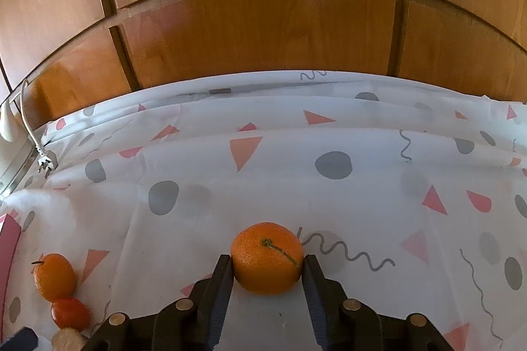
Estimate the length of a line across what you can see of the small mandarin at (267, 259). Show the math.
Physical size ≈ 3.9 cm
Edges: (261, 222), (274, 295)
Size in the image = sqrt((274 - 261)^2 + (295 - 222)^2) = 74 px
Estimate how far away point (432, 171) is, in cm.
16.4
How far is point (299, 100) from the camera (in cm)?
24.2
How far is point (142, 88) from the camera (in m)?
0.288
